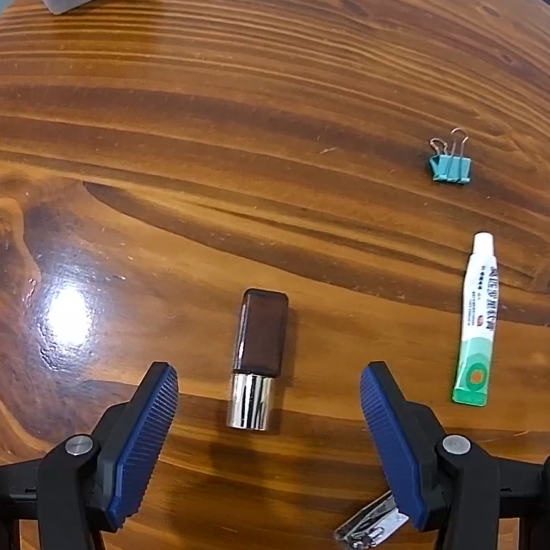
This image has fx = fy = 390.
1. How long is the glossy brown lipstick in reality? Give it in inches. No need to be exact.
2in.
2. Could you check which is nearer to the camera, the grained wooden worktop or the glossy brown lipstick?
The glossy brown lipstick.
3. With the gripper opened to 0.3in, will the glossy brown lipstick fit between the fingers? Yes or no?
No.
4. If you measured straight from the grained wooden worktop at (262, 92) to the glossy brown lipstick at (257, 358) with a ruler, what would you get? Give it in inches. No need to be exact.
6in.
